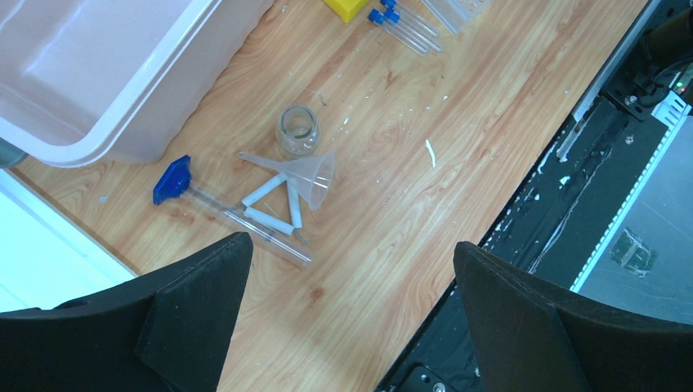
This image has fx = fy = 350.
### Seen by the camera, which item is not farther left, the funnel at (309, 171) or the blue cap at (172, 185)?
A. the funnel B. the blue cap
A

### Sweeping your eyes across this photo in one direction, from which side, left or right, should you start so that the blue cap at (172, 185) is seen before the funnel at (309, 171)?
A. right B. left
B

